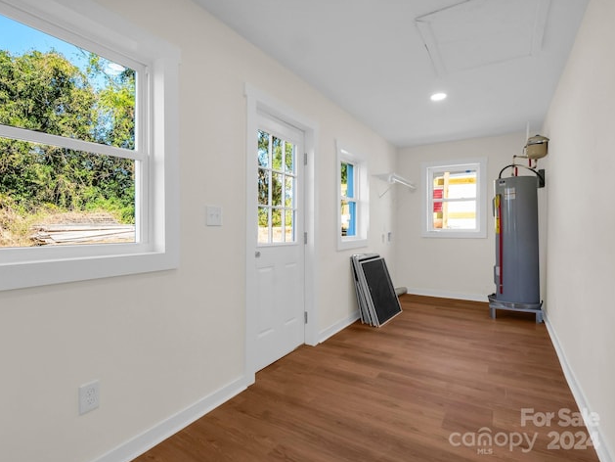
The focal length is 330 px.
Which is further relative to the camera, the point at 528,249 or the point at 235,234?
the point at 528,249

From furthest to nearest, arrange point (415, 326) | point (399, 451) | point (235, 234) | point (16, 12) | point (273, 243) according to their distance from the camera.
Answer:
point (415, 326), point (273, 243), point (235, 234), point (399, 451), point (16, 12)

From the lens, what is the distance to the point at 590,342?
1.92 m

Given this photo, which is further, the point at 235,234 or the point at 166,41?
the point at 235,234

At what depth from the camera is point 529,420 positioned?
194 cm

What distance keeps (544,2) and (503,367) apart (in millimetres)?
2563

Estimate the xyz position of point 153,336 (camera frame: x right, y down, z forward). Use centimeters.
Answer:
(-81, 55, 176)

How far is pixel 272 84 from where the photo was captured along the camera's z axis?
104 inches

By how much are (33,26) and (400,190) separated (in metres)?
5.01

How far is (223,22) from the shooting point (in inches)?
86.1

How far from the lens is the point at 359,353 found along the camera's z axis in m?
2.97

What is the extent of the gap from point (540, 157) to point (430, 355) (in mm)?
2578

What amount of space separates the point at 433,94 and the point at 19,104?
329 centimetres

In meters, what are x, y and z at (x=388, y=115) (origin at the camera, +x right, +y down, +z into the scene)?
(0.99, -1.40, 4.03)

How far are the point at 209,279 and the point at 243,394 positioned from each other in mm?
837

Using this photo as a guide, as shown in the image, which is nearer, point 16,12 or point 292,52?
point 16,12

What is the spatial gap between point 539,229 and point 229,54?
420cm

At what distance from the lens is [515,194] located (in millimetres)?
3888

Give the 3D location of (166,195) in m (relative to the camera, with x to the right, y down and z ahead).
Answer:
(-0.77, -0.19, 1.81)

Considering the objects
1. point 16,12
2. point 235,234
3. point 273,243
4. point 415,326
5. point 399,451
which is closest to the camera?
point 16,12

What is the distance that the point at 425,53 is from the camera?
101 inches

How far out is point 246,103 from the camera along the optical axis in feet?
7.75

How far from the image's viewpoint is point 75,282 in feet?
4.73
